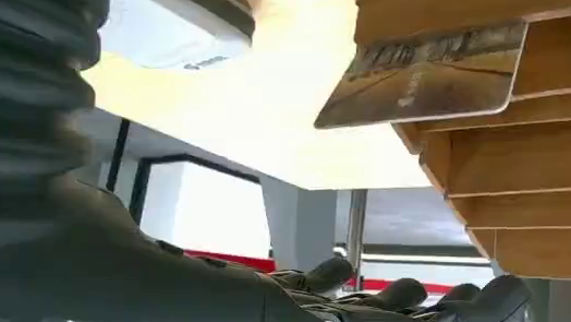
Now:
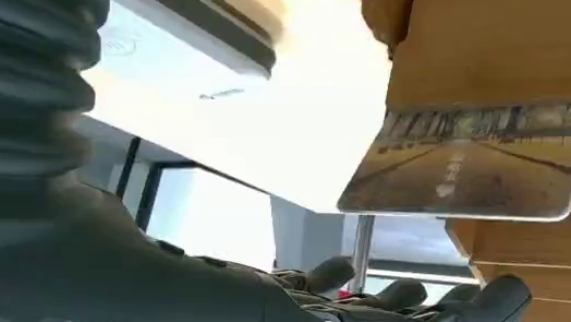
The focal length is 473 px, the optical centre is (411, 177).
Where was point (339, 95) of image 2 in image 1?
[320, 62]
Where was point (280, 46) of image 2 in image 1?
[258, 12]
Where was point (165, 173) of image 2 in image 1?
[154, 166]
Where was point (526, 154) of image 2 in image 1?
[474, 67]
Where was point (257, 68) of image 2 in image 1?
[239, 34]
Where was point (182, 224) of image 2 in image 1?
[176, 218]
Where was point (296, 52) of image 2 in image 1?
[274, 19]
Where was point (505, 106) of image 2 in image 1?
[457, 33]
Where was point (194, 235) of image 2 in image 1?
[189, 229]
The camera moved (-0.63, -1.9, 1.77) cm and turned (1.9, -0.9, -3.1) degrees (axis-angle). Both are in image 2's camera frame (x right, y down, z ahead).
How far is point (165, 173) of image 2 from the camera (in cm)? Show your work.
Match in image 1: (154, 166)
Lens distortion: small
With the camera's turn undone = (154, 166) rotated by (-1.9, 0.9, 3.1) degrees = (164, 168)
Disparity in y = 168 − 173 = -5 px, too small to triangulate
Estimated depth ≈ 355.4 cm
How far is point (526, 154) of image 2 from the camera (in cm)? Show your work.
Match in image 1: (474, 67)
Lens distortion: small
With the camera's turn undone = (474, 67) rotated by (-1.9, 0.9, 3.1) degrees = (487, 87)
Disparity in y = 87 − 154 = -67 px
Pixels from centre = 87 − 177 = -90 px
Depth = (focal length × move down − pixels from centre × move ahead) ÷ disparity = (473 × (-1.9) − (-90) × 1.77) ÷ (-67) = (-898.7 − (-159.3)) ÷ (-67) = -739.4 ÷ (-67) = 11.0 cm
